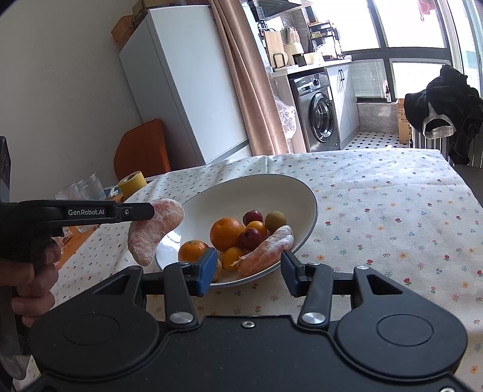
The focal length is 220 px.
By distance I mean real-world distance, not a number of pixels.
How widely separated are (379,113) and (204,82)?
2.149m

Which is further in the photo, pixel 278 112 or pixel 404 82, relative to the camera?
pixel 404 82

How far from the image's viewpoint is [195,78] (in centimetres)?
95.5

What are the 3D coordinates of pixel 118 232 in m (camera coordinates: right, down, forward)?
(-0.267, 0.068, 0.409)

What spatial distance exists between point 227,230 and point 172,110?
0.961 metres

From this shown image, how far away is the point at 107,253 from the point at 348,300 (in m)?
0.397

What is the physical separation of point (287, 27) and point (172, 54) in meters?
2.042

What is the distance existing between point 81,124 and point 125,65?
1.479 ft

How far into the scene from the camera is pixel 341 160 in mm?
395

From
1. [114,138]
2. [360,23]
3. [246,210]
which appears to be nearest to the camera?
[246,210]

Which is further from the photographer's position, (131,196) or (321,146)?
(321,146)

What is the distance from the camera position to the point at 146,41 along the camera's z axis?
0.823 m

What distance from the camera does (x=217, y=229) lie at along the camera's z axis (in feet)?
0.828

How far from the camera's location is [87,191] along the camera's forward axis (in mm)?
609

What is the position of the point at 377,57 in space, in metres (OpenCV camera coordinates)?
(1.435, -1.577, 1.825)

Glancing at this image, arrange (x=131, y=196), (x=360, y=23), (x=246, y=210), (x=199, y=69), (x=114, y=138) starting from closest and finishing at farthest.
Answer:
(x=246, y=210) < (x=131, y=196) < (x=199, y=69) < (x=114, y=138) < (x=360, y=23)

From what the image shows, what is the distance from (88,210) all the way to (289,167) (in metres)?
0.363

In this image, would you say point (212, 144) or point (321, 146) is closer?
point (212, 144)

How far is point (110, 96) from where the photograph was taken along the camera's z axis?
111.4 cm

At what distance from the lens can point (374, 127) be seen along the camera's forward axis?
2.302 meters

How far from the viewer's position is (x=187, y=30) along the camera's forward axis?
2.808ft

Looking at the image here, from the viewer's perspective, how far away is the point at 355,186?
0.310 m

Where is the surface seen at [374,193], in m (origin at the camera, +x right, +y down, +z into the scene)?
(0.178, -0.009, 0.282)
